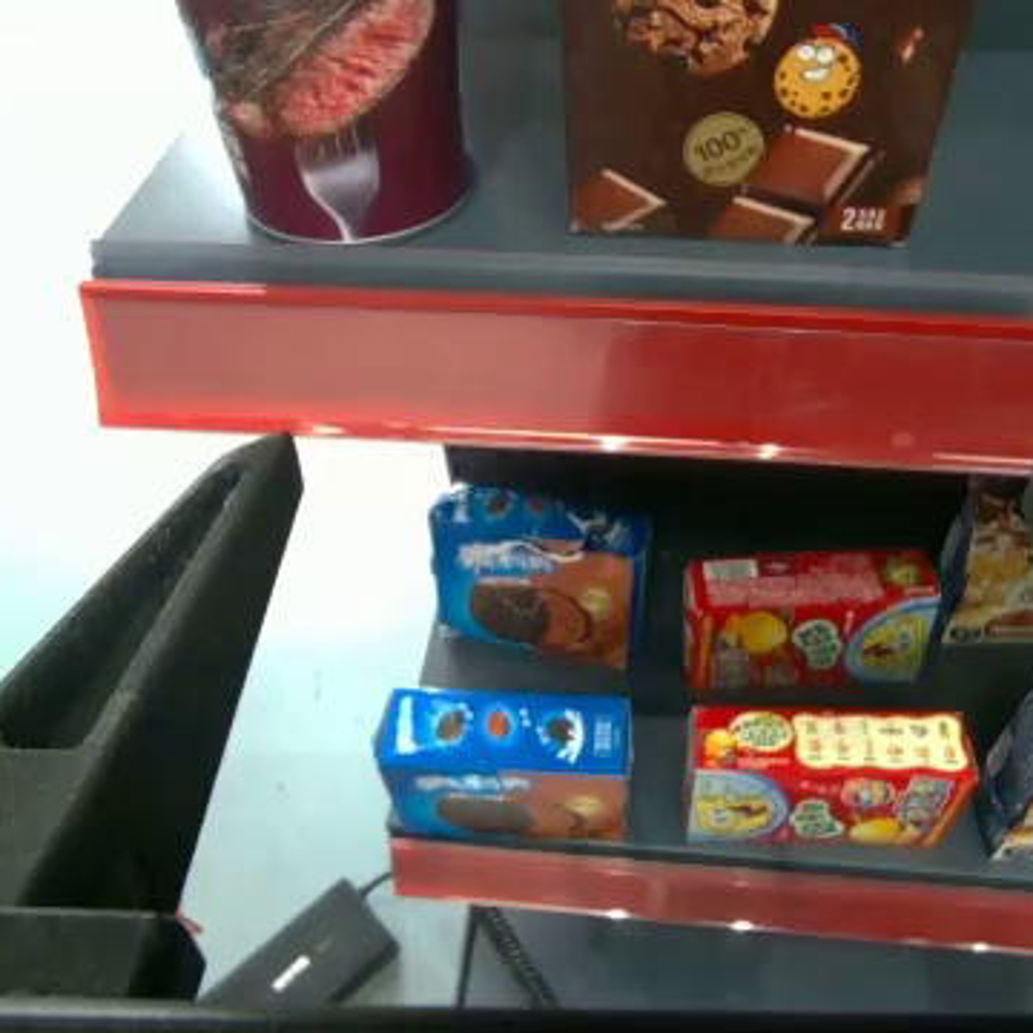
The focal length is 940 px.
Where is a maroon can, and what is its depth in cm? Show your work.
Position in the image: (337, 70)
Edge pixels: (219, 121), (460, 121)
Span in pixels = 460 − 219 = 241 px
Real span ≈ 5.9 cm
Distance from the camera = focal length × real span ÷ span in pixels = 940 × 5.9 ÷ 241 = 23.0 cm
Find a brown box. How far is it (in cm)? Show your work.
Position in the image: (756, 104)
Edge pixels: (569, 123), (939, 123)
Span in pixels = 939 − 569 = 370 px
Real span ≈ 8.4 cm
Distance from the camera = focal length × real span ÷ span in pixels = 940 × 8.4 ÷ 370 = 21.3 cm
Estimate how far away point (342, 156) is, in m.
0.228
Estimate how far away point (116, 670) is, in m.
0.091
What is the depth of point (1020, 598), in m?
0.574
